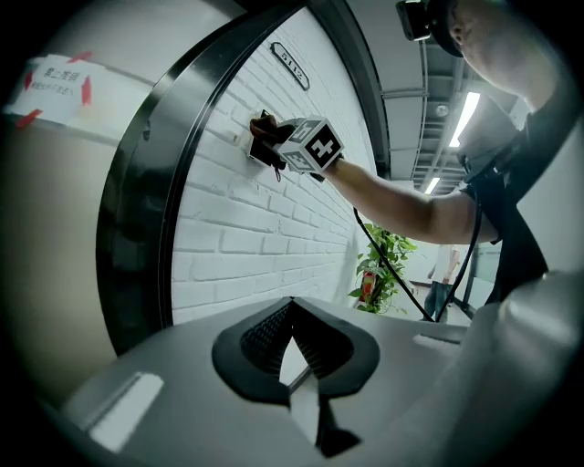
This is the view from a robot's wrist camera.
Could you figure out which of the brick wall at [247, 240] and the cloth at [262, 125] is farther away? -> The brick wall.
Could you figure out which of the point at [259, 128] and the point at [411, 261] is farther away? -> The point at [411, 261].
Could you figure out which of the point at [369, 200] and the point at [241, 223] is farther away? -> The point at [241, 223].
